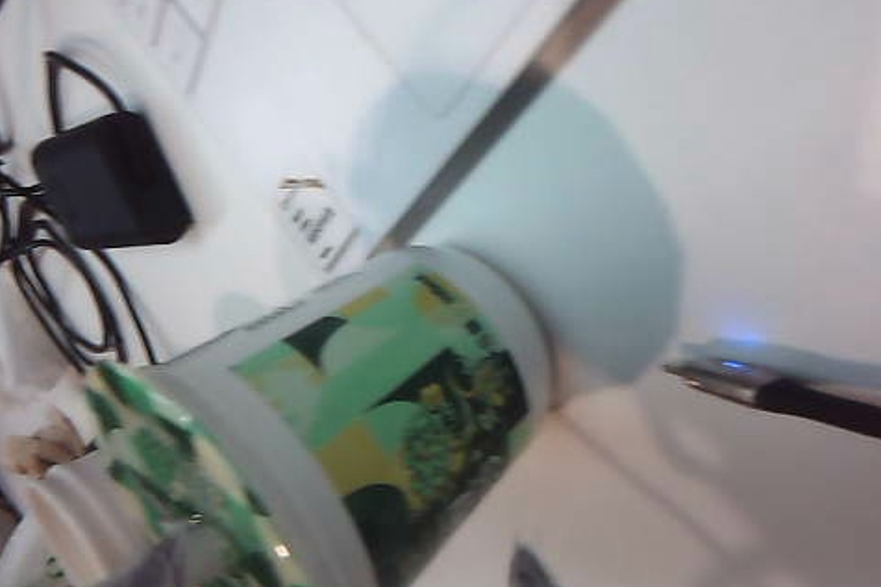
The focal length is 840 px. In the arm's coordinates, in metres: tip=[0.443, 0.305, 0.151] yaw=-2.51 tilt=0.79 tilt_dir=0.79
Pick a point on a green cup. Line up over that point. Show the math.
Green cup: at (354, 432)
Where the gripper would land: (792, 179)
Gap right in the picture ≈ -0.046 m
Gap up in the picture ≈ -0.052 m
Picture right, in the arm's axes = (cos(yaw), sin(yaw)) = (cos(-2.51), sin(-2.51)) = (-0.807, -0.590)
Picture up, in the arm's axes = (-sin(yaw), cos(yaw)) = (0.590, -0.807)
Move = gap right × picture right + gap up × picture up = -0.046 × (-0.807, -0.590) + (-0.052) × (0.590, -0.807) = (0.006, 0.069) m
Target = tip + move = (0.443, 0.305) + (0.006, 0.069) = (0.449, 0.374) m
Distance to move = √(0.006² + 0.069²) = 0.069 m
Lined up before moving (within 0.02 m)? 0.069 ≥ 0.02, so no
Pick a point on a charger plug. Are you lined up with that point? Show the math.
Charger plug: at (722, 380)
Where the gripper would land: (792, 179)
Gap right in the picture ≈ 0.002 m
Gap up in the picture ≈ -0.047 m
Picture right, in the arm's axes = (cos(yaw), sin(yaw)) = (cos(-2.51), sin(-2.51)) = (-0.807, -0.590)
Picture up, in the arm's axes = (-sin(yaw), cos(yaw)) = (0.590, -0.807)
Move = gap right × picture right + gap up × picture up = 0.002 × (-0.807, -0.590) + (-0.047) × (0.590, -0.807) = (-0.029, 0.037) m
Target = tip + move = (0.443, 0.305) + (-0.029, 0.037) = (0.414, 0.342) m
Distance to move = √((-0.029)² + 0.037²) = 0.047 m
Lined up (within 0.02 m)? 0.047 ≥ 0.02, so no
